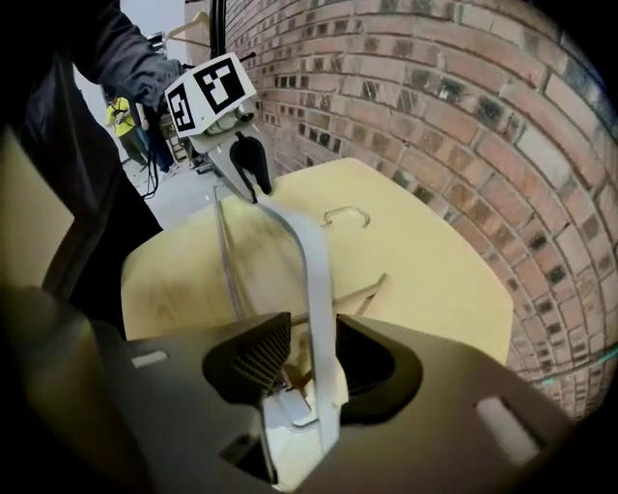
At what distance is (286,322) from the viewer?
0.096 m

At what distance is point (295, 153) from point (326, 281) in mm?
609

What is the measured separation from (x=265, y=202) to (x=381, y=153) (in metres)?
0.313

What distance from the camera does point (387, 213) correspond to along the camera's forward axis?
0.250 m

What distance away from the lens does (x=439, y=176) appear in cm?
23.5

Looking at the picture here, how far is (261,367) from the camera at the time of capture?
0.228 feet

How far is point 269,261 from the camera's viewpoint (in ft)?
0.580

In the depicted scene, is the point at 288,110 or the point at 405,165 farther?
the point at 288,110

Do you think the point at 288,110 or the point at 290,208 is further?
the point at 288,110

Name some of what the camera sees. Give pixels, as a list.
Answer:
- white clothes hanger (313, 260)

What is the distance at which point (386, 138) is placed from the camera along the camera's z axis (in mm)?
281

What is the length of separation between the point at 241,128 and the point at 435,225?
384mm

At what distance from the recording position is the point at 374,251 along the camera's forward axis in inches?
7.80

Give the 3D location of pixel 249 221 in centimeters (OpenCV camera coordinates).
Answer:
(-9.4, -3.6, 21.3)

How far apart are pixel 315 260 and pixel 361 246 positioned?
75 mm

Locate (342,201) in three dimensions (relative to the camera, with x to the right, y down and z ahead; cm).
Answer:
(5.7, -7.9, 25.7)

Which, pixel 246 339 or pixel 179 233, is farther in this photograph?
pixel 179 233

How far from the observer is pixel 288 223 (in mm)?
201
